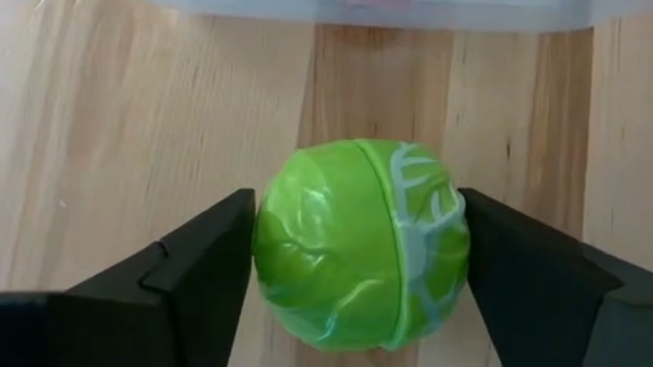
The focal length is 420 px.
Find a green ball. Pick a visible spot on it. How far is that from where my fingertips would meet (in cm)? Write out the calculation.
Where the fingertips would meet: at (364, 212), depth ≈ 11.0 cm
Green ball: at (361, 239), depth ≈ 8.8 cm
Forward = object depth - fingertip depth = 8.8 - 11.0 = -2.2 cm
Right of the fingertips ≈ -0.3 cm
Down from the fingertips ≈ 0.2 cm
Total distance = sqrt(forward^2 + right^2 + down^2) = sqrt((-2.2)^2 + (-0.3)^2 + 0.2^2) = 2.2 cm
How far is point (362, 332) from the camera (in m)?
0.090
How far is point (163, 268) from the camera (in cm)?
6.5
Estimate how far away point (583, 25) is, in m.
0.130
